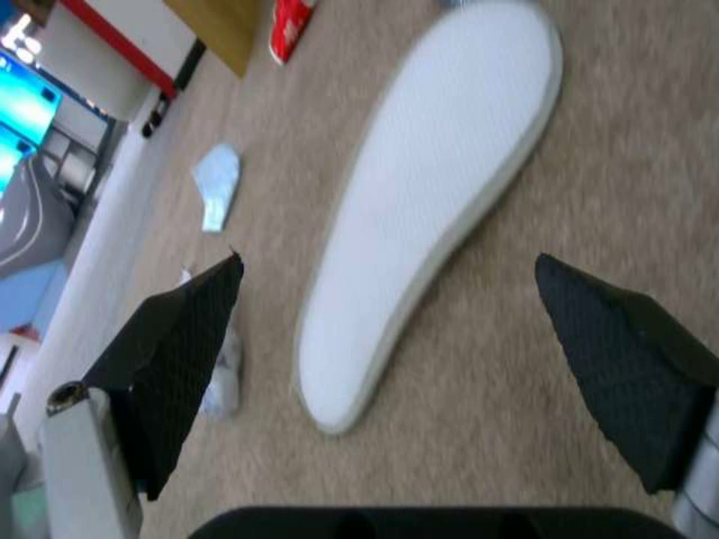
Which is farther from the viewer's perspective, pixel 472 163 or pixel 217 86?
pixel 217 86

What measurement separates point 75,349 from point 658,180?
5.568ft

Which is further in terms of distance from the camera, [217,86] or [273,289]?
[217,86]

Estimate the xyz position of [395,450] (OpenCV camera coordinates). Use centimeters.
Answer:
(2.2, 8.0, 21.5)

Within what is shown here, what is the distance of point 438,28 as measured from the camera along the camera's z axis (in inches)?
10.00

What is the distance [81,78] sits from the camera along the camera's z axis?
5.120 feet

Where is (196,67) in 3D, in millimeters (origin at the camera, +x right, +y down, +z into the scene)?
(-634, -602, 1405)

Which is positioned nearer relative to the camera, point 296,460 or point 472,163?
point 472,163

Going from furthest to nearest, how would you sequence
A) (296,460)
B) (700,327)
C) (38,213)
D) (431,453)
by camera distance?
(38,213) > (296,460) > (431,453) > (700,327)

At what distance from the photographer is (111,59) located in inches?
61.43

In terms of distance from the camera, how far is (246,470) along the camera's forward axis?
0.318 m

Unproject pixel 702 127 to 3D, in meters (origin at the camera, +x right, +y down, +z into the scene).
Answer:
(0.151, -0.047, 0.155)

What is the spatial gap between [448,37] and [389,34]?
0.161 meters

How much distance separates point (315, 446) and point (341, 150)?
22.3 centimetres

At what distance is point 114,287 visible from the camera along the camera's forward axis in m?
1.136

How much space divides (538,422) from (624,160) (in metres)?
0.105

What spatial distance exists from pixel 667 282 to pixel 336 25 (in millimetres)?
467

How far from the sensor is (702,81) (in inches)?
6.34

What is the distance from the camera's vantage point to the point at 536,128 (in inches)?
7.97

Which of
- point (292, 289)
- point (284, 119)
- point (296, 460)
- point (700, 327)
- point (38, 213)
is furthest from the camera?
point (38, 213)

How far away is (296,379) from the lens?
0.308 m

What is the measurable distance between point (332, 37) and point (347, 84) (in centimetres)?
12.0

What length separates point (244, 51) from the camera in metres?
0.825
